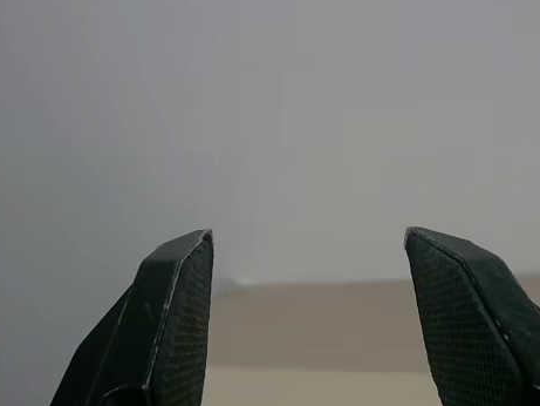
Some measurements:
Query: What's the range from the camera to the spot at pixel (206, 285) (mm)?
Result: Approximately 92 millimetres.
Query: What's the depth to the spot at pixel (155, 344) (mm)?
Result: It's about 62 millimetres away.
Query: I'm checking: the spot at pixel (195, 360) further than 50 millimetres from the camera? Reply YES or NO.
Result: YES
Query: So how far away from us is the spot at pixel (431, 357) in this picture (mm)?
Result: Roughly 91 millimetres.
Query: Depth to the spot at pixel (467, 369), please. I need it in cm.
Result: The depth is 7.2 centimetres.
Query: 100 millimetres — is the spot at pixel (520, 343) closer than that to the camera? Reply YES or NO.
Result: YES
